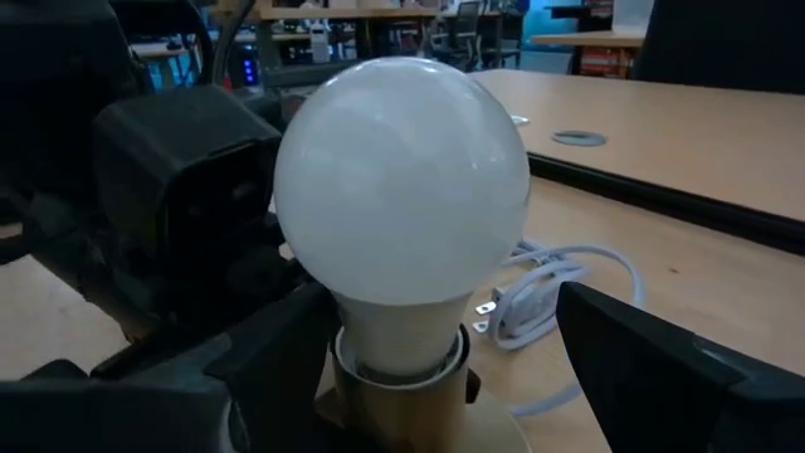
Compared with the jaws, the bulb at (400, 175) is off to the left.
